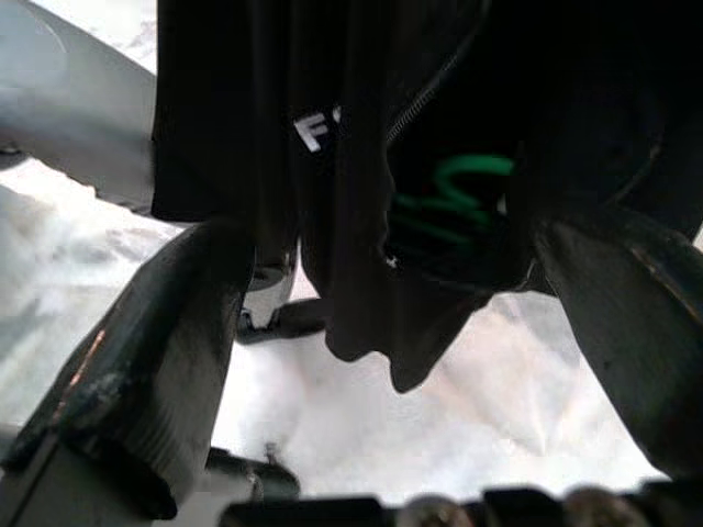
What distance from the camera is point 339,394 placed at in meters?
0.714

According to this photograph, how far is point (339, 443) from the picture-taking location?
0.676 m

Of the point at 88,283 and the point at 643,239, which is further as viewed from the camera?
the point at 88,283

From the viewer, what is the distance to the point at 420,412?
2.272 feet

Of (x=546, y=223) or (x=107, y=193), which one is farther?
(x=107, y=193)

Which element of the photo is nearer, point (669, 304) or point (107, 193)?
point (669, 304)

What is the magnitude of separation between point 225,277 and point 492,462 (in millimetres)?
689

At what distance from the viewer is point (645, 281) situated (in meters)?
0.069

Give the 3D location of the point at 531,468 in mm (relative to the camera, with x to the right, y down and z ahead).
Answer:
(262, 308, 648)

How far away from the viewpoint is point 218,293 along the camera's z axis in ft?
0.256

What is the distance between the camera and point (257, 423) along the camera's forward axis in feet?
2.278

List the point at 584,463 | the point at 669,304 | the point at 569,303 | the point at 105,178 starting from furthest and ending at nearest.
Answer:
the point at 584,463 > the point at 105,178 > the point at 569,303 > the point at 669,304

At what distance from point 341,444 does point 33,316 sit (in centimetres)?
60.7

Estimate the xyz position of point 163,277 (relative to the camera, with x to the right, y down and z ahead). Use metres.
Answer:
(-0.030, 0.003, 0.069)

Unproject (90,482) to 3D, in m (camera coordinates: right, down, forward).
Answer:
(-0.038, 0.032, 0.064)

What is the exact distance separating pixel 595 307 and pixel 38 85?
0.267m

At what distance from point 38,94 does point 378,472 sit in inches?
24.41

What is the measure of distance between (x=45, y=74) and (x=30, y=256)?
78.2cm

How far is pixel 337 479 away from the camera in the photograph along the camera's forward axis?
0.653 m

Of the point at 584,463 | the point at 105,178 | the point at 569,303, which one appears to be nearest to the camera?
the point at 569,303

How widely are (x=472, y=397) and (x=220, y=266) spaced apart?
26.48 inches

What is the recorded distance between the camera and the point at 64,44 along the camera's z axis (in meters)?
0.228

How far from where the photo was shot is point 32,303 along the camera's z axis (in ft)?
2.676
